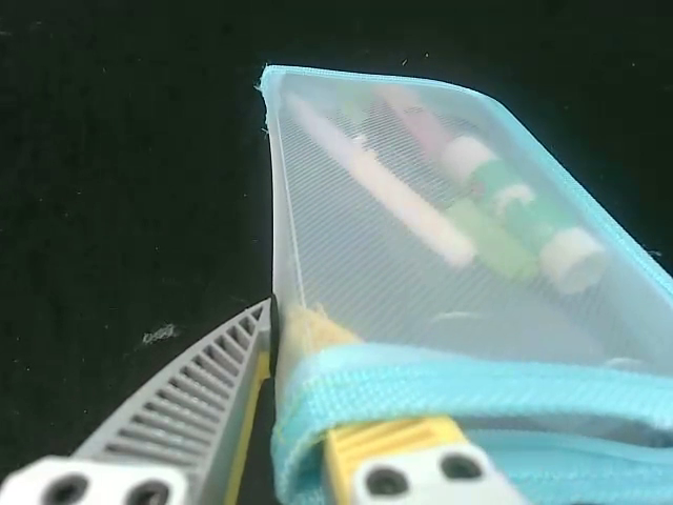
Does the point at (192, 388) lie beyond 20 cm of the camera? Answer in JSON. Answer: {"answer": false}
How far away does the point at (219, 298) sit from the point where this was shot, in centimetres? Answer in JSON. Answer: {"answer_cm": 24.7}
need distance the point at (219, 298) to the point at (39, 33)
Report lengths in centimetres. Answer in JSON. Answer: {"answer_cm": 17.7}
